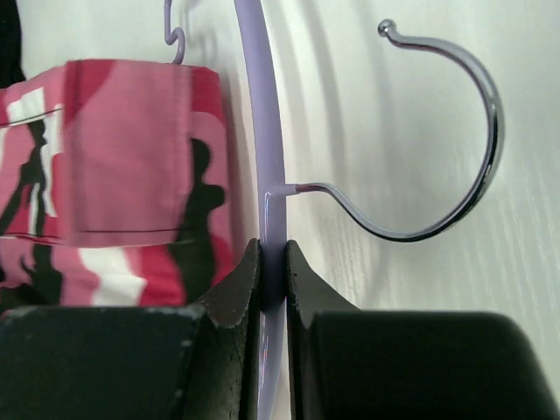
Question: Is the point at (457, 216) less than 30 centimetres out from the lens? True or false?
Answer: True.

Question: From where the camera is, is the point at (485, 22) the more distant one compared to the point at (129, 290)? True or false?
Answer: False.

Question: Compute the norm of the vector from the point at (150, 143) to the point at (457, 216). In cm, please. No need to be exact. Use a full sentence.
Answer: Between the point at (150, 143) and the point at (457, 216), the distance is 16 centimetres.

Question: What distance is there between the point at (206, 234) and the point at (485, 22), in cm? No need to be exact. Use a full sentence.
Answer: Measured point to point, the point at (206, 234) and the point at (485, 22) are 17 centimetres apart.

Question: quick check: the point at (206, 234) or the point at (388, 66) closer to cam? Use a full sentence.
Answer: Out of the point at (206, 234) and the point at (388, 66), closest to the camera is the point at (388, 66).

